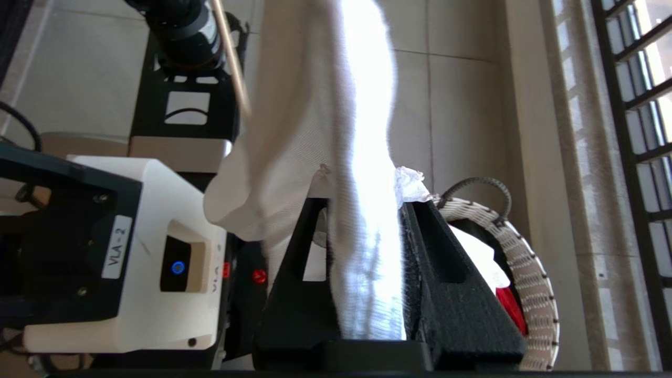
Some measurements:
Could you estimate how far the laundry basket near <529, 273> is from the camera?
A. 0.669 meters B. 0.378 meters
Answer:
A
Find the distance between the point at <496, 241> and the camera.
A. 0.220 meters B. 0.392 meters C. 0.124 meters D. 0.697 meters
Answer:
D
Compute the depth of the point at <249, 312> in camera coordinates.
A. 0.591 meters B. 1.191 meters C. 0.293 meters
Answer:
A
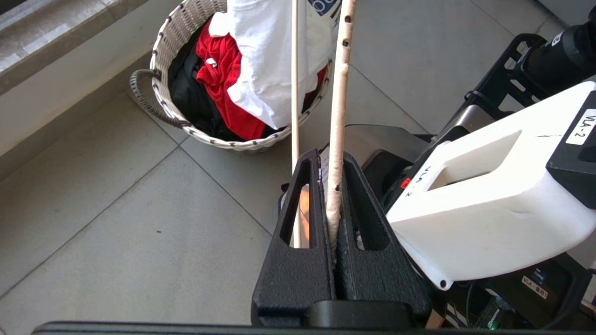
Could you estimate how far the point at <485, 149> is from the camera?
A. 0.171 meters B. 0.349 meters C. 0.711 meters
Answer:
B
Find the distance between the point at <512, 195> and the camera.
A. 0.243 meters B. 0.126 meters
Answer:
A
Compute the depth of the point at <546, 165> in camera coordinates.
A. 0.230 meters B. 0.386 meters
Answer:
A
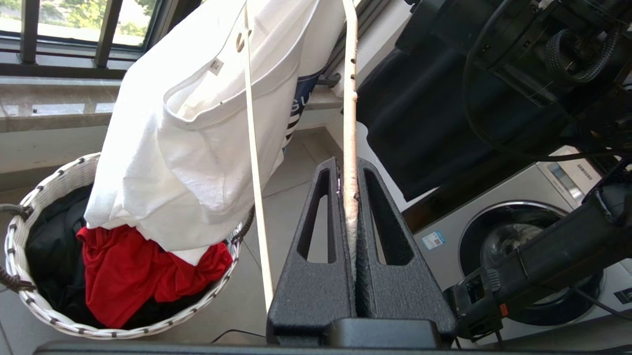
Could you estimate how far the point at <475, 316> is from the camera?
A. 0.953 meters B. 1.677 meters C. 0.308 meters D. 0.542 meters
Answer:
D
Find the distance between the point at <468, 322> and the camera.
A. 0.296 meters B. 0.553 meters
Answer:
B
